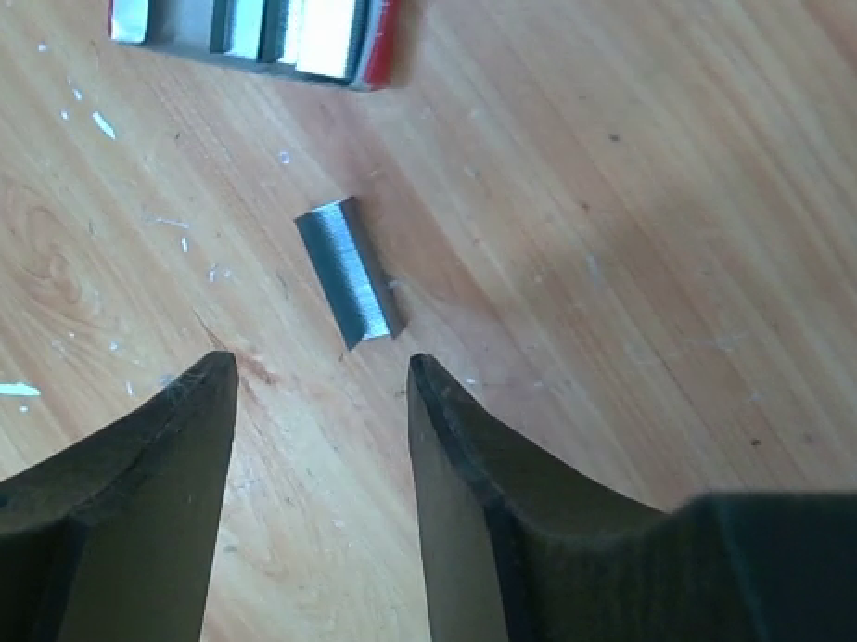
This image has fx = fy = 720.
Next: overall length of the short silvery-grey staple strip near x=332, y=234. Answer in a sentence. -> Physically, the short silvery-grey staple strip near x=332, y=234 is about 1.3 inches in length.
Quick check: width of the short silvery-grey staple strip near x=332, y=234? Answer in a sentence. -> The physical width of the short silvery-grey staple strip near x=332, y=234 comes out to 0.6 inches.
